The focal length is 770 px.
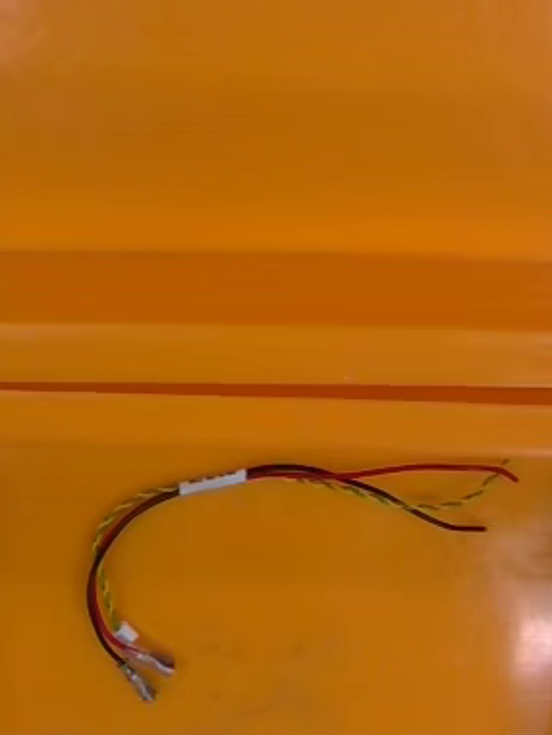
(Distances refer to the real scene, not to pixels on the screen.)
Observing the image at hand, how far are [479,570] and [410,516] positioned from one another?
37mm

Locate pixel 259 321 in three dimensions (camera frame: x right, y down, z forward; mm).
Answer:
(-4, -11, 191)

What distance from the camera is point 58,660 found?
0.293m

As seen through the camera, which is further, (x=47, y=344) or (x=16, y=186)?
(x=16, y=186)

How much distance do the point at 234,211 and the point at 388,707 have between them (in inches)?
8.18

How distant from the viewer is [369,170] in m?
0.237

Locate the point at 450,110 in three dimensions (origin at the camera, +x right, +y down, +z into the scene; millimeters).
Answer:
(53, -78, 232)

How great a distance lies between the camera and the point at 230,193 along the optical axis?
23.8 cm

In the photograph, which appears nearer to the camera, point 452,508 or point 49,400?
point 49,400

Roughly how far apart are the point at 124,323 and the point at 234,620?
0.149 m

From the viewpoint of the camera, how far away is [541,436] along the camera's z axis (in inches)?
7.82

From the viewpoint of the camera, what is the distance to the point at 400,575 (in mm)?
284

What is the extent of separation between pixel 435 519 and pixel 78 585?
13.4cm

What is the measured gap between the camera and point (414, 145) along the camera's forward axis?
23.4 cm

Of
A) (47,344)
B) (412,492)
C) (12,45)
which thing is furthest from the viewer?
(412,492)

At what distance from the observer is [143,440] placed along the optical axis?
195 millimetres

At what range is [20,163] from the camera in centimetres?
23.3

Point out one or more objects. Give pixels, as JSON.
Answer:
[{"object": "loose cable", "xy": [296, 471]}]
